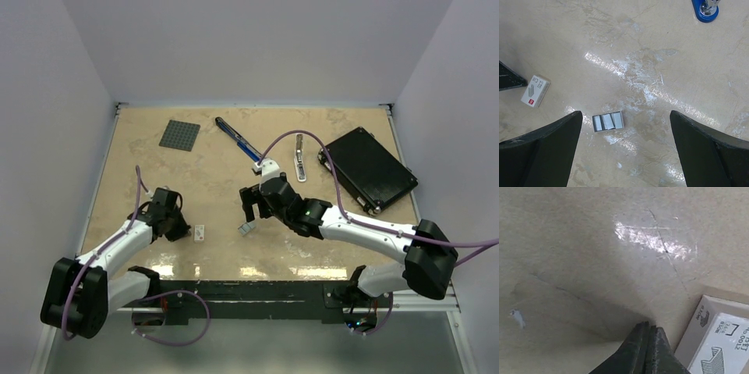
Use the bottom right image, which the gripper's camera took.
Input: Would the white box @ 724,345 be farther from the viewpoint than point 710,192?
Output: yes
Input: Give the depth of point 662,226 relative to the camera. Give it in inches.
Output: 5 inches
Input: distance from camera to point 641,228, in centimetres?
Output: 13 centimetres
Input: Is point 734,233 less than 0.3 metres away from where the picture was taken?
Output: yes
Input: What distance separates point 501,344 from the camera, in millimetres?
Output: 139 millimetres
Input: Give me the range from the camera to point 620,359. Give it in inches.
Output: 4 inches
